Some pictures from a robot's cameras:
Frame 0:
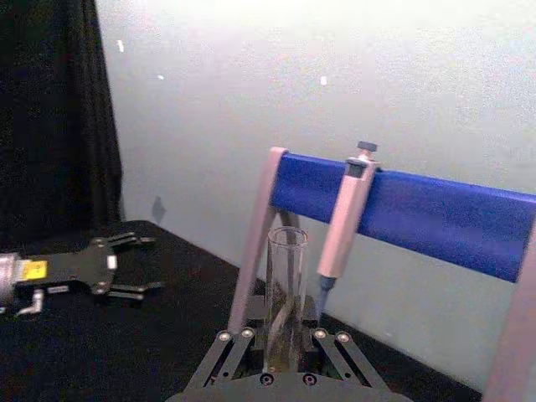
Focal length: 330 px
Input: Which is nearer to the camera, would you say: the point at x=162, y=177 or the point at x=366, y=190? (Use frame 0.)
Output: point at x=366, y=190
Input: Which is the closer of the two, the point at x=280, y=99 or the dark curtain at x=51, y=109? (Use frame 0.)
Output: point at x=280, y=99
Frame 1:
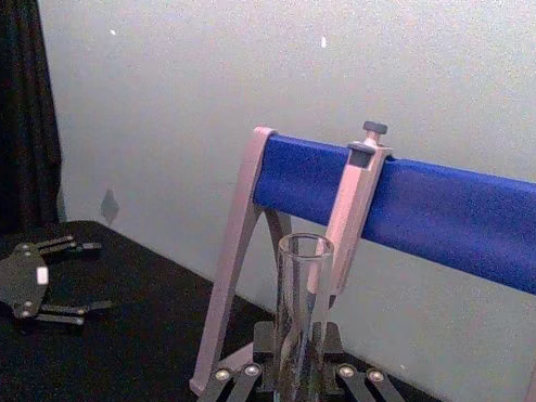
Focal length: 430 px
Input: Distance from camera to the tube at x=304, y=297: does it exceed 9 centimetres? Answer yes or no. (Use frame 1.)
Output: Yes.
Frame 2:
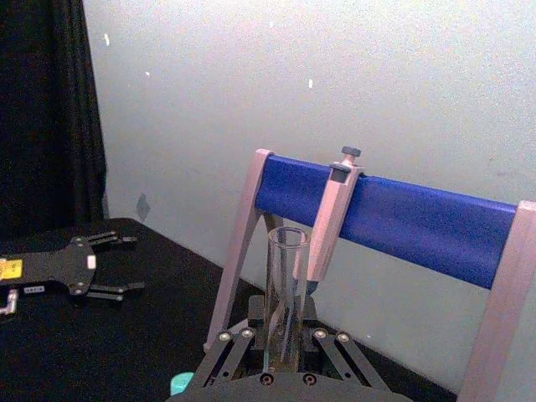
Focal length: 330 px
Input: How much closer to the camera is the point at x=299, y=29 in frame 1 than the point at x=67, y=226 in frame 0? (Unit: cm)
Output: 45.7
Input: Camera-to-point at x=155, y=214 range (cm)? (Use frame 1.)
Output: 76.1
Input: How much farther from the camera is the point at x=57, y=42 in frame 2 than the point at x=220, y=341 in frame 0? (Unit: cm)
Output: 71.7
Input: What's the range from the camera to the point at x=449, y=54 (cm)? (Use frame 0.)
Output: 35.5
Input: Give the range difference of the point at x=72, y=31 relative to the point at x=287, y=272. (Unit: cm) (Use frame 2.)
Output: 71.8
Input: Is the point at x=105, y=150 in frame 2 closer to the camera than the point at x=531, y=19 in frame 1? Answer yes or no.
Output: No.
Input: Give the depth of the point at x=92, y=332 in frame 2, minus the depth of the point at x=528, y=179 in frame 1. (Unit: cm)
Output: 10.0
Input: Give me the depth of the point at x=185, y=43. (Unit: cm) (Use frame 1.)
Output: 61.6
